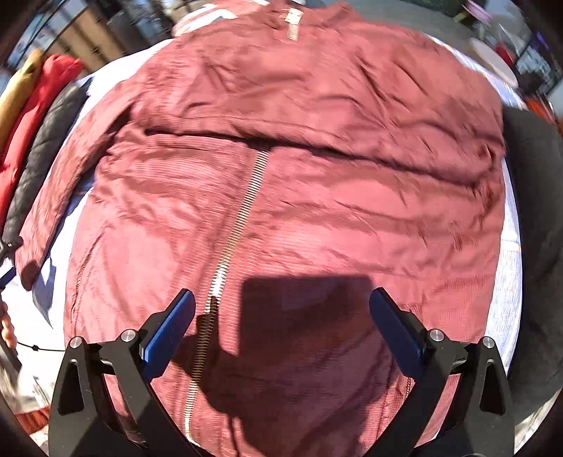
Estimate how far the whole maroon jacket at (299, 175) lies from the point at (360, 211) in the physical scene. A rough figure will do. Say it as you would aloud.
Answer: six centimetres
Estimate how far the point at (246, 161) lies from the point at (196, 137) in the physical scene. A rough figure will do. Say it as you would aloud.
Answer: seven centimetres
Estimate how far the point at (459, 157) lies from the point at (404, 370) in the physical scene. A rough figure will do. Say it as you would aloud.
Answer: twenty-one centimetres
